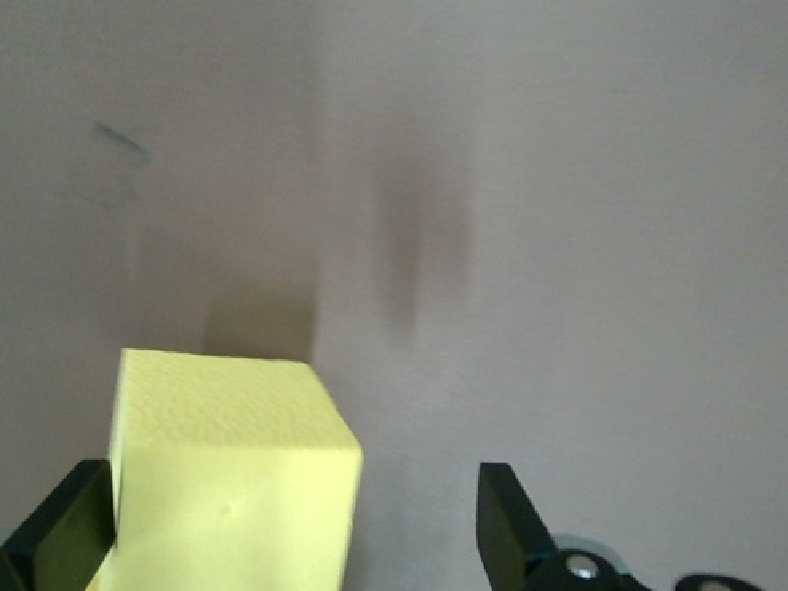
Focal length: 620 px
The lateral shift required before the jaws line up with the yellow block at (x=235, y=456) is 0.5 in left.
